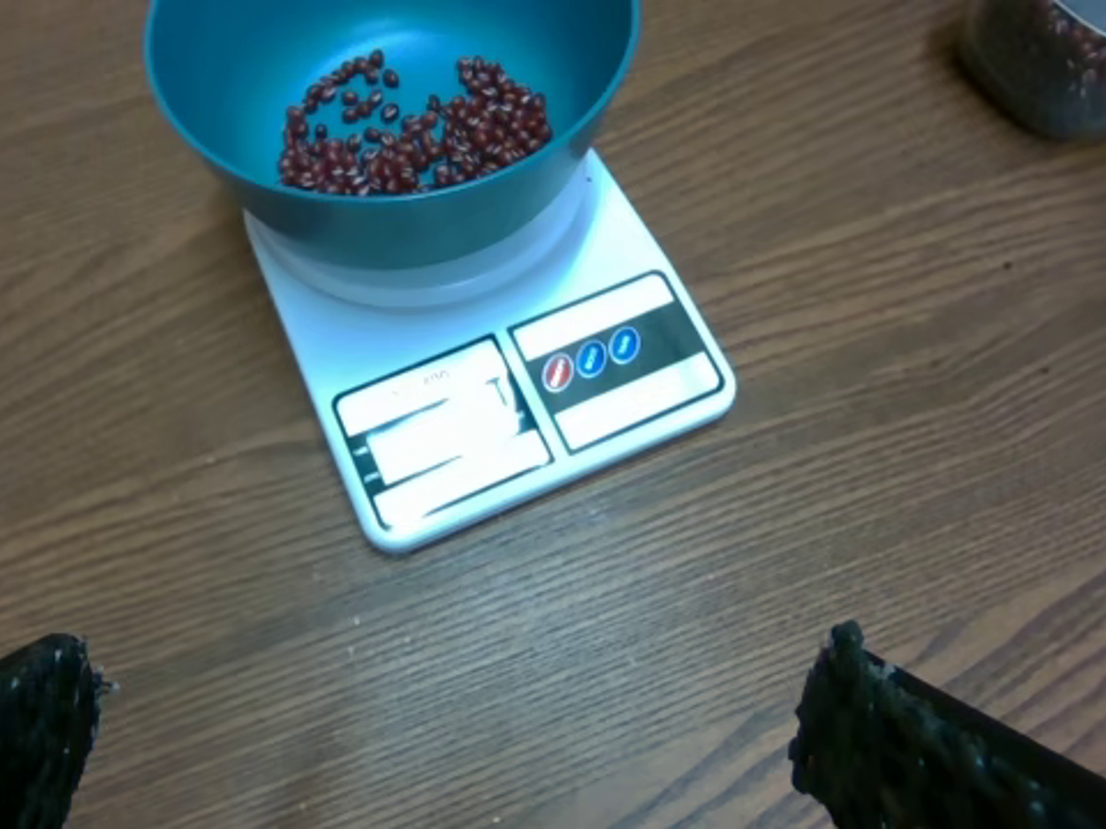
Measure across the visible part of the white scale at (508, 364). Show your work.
Actual span ≈ 15.0 cm
Opposite edges: (310, 391), (656, 247)
Apparent span = √((656 - 310)² + (391 - 247)²) = 375 px
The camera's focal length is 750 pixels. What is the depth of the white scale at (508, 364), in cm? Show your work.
Depth = focal length · actual span / apparent span = 750 · 15.0 / 375 = 30.0 cm
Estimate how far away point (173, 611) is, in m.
0.274
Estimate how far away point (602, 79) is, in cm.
26.0
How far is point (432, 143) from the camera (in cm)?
30.4
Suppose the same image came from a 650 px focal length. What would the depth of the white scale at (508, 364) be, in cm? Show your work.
Depth = focal length · actual span / apparent span = 650 · 15.0 / 375 = 26.0 cm
